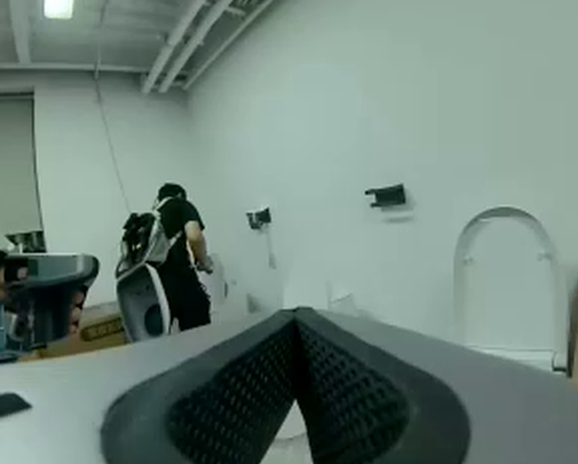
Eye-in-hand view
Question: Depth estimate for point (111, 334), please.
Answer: around 206.1 cm

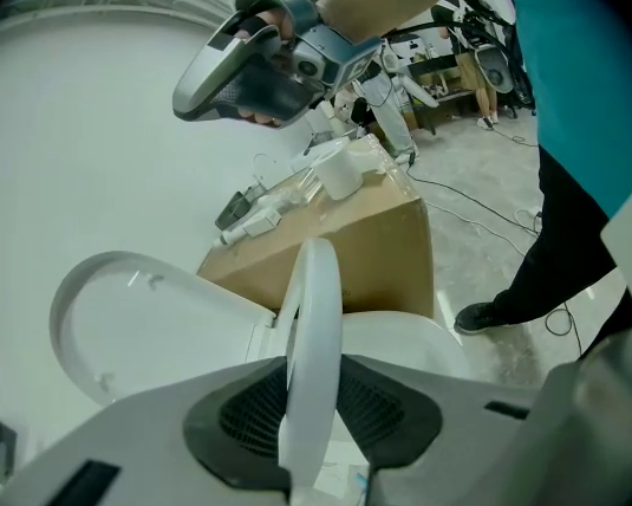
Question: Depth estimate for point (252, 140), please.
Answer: around 135.9 cm

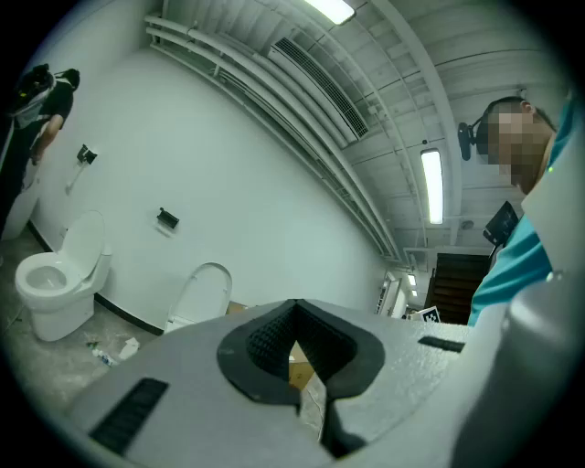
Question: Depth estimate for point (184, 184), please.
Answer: around 98.3 cm

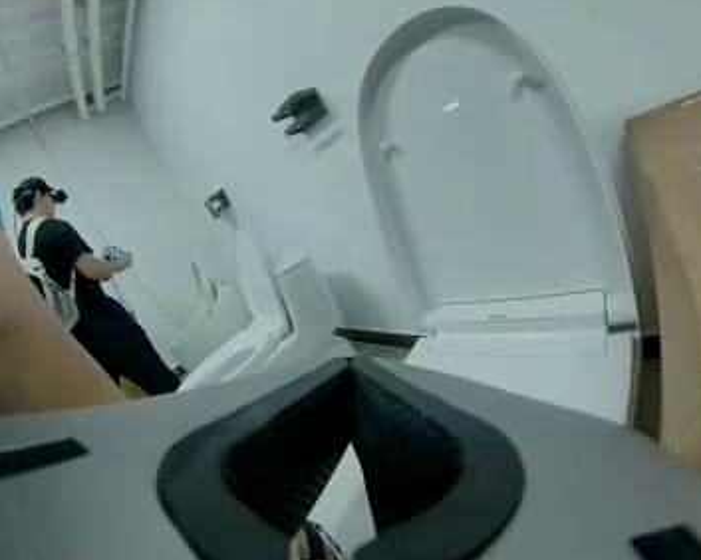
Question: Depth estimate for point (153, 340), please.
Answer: around 235.2 cm

